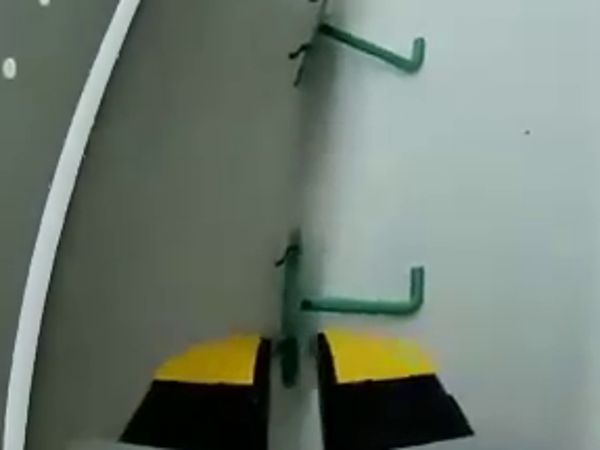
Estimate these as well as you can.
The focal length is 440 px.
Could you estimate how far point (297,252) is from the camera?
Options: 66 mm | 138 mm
138 mm
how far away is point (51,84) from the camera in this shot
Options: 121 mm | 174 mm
121 mm
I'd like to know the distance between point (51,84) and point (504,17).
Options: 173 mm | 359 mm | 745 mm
173 mm
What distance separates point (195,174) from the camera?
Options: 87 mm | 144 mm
144 mm
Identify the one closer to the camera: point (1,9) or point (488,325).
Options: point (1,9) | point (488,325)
point (1,9)
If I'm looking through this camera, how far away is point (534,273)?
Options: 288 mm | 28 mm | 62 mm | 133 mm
133 mm
